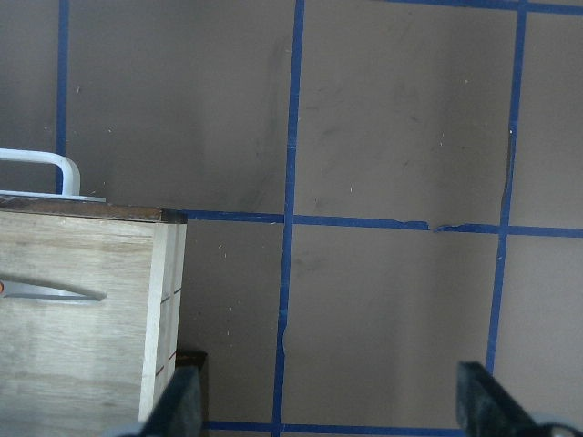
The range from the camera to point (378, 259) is 468 millimeters.
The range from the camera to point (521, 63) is 452 millimeters.
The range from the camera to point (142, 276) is 344 millimeters.
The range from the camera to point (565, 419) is 493 millimeters.
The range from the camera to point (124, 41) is 438 millimeters.
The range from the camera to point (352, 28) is 444 millimeters.
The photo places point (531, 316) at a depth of 480 millimeters.
